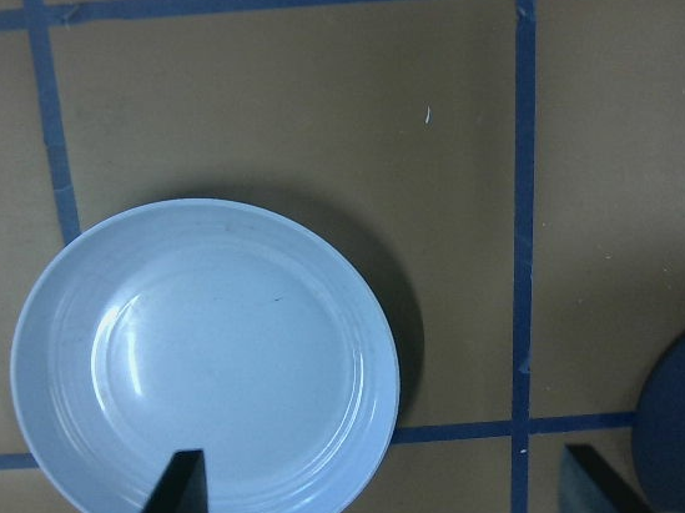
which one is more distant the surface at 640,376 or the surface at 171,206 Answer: the surface at 640,376
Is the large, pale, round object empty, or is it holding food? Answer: Empty
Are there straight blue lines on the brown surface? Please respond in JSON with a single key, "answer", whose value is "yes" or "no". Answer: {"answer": "yes"}
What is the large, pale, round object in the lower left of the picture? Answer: A plate
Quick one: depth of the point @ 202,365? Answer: about 32 centimetres
